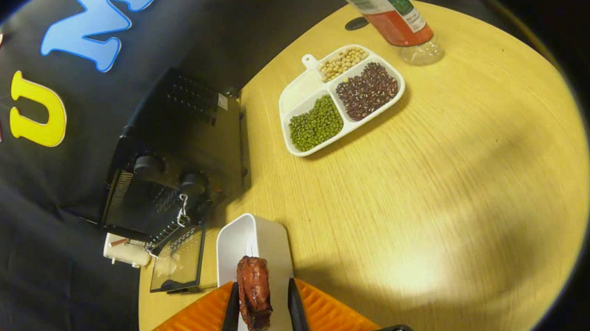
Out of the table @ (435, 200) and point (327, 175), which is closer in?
table @ (435, 200)
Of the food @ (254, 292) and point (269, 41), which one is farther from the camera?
point (269, 41)
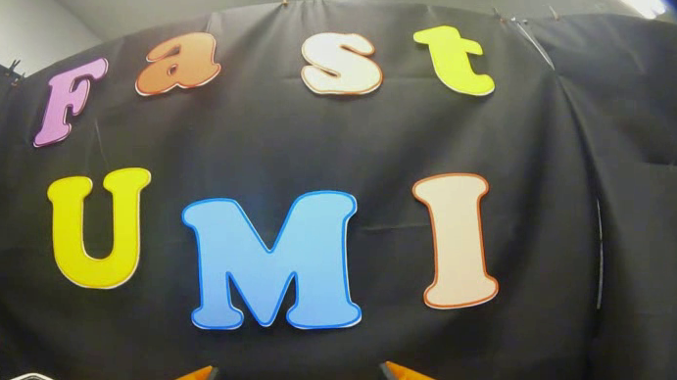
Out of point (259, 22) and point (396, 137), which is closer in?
point (396, 137)
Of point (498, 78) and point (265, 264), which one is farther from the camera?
point (498, 78)
